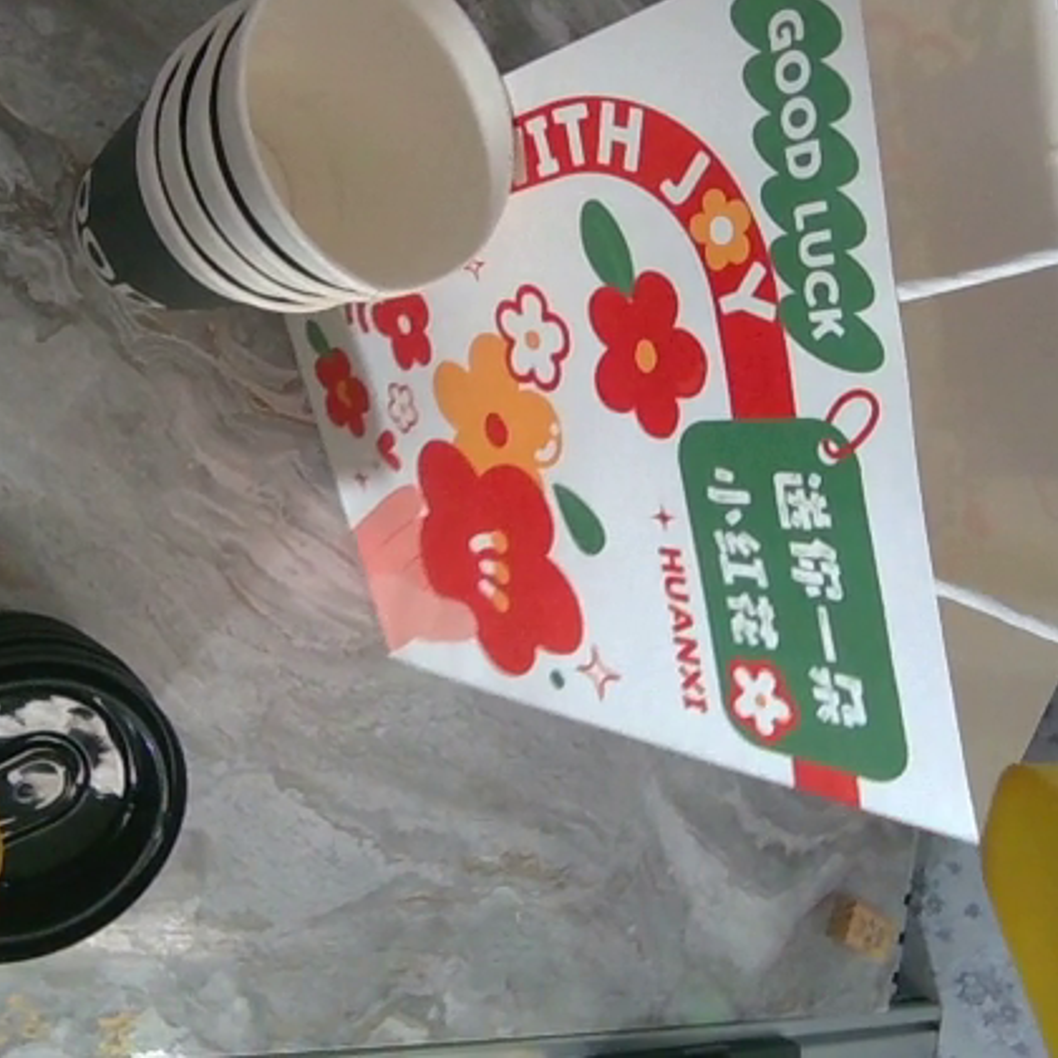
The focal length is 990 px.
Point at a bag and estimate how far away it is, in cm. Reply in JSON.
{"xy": [661, 429], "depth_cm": 28.1}
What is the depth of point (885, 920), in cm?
70.1
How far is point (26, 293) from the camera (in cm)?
35.3
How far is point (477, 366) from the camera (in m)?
0.339
